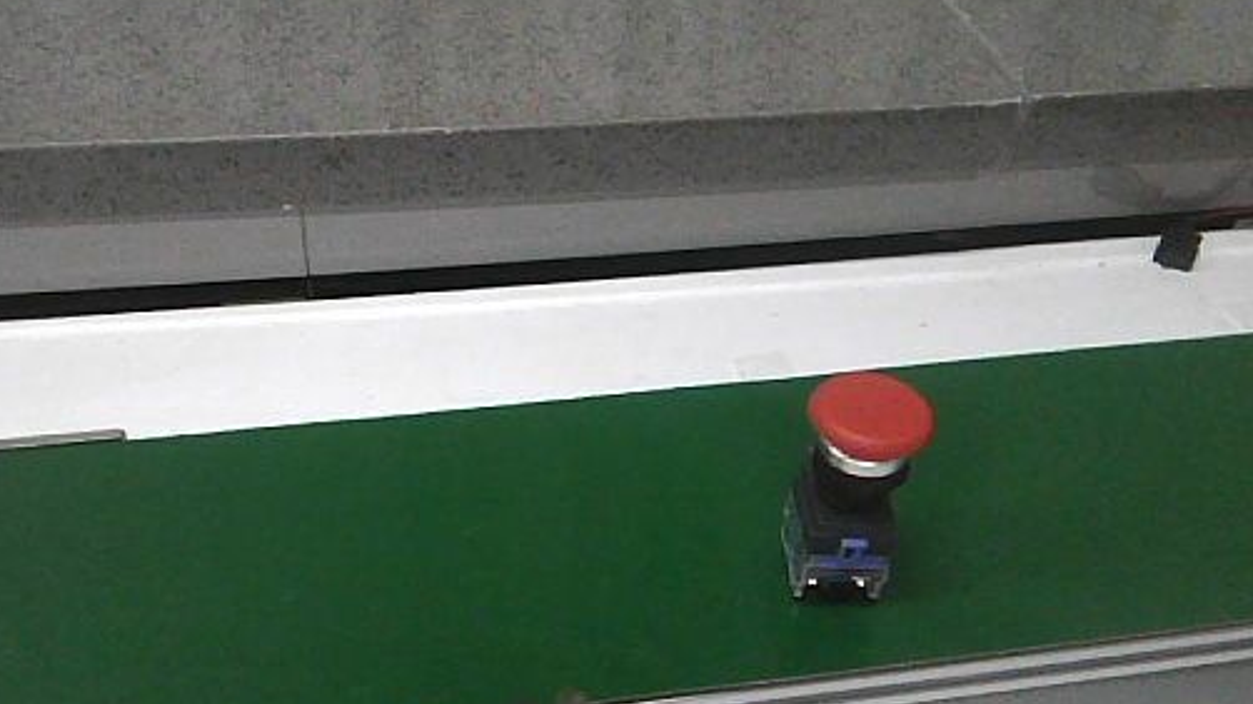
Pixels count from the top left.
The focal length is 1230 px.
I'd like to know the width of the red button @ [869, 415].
4cm
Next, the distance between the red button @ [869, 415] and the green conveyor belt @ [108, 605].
26cm
